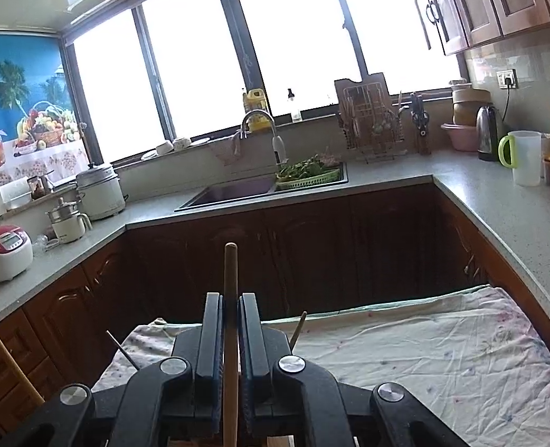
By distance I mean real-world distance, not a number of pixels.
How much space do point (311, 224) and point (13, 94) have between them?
1.94 metres

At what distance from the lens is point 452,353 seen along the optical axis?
42.8 centimetres

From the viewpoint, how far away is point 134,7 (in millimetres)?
1743

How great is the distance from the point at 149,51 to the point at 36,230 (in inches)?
54.49

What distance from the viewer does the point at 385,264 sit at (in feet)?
4.31

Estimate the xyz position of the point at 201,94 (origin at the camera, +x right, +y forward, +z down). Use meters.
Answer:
(-0.455, 1.951, -0.835)

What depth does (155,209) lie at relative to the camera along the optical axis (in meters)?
1.64

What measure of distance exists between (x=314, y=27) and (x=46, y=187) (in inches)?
73.52

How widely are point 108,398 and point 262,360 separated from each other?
0.04m

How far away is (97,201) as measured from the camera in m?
1.68

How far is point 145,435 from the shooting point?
0.166 ft

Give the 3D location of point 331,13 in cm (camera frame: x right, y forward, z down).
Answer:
(37.8, 162.1, -122.9)

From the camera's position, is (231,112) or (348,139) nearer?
(348,139)

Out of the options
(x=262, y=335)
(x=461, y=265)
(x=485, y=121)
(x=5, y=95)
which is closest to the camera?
(x=262, y=335)

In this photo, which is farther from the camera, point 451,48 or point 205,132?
point 205,132

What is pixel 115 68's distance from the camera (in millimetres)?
1951

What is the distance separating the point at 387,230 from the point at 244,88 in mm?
1187

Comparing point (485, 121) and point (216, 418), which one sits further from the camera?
point (485, 121)

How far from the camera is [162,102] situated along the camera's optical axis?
1990 mm

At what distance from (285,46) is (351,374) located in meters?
1.82

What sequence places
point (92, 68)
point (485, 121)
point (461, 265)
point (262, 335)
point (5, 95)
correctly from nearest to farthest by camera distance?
1. point (262, 335)
2. point (461, 265)
3. point (485, 121)
4. point (5, 95)
5. point (92, 68)

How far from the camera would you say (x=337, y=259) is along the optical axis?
1.35 metres

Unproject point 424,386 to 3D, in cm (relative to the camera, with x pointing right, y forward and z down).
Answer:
(22.2, 39.1, 23.0)
